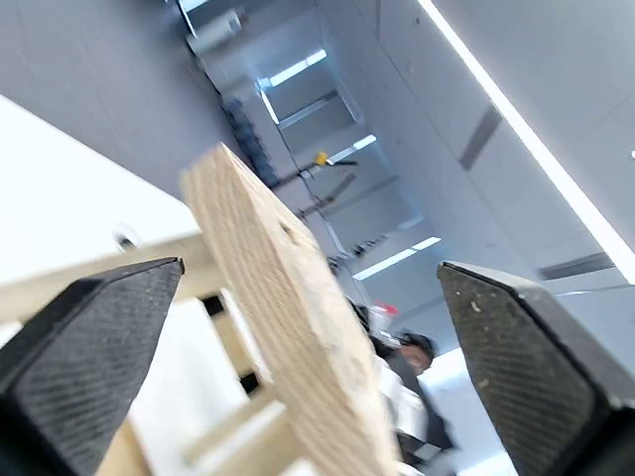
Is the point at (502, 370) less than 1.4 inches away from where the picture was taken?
Nope.
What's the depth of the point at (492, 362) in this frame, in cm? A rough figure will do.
8 centimeters.
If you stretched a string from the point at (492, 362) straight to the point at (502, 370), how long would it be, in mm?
3 millimeters.
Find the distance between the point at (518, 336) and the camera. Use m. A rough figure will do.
0.07 meters.
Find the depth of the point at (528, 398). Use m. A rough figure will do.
0.07 meters.
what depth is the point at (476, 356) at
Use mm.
83 millimeters.
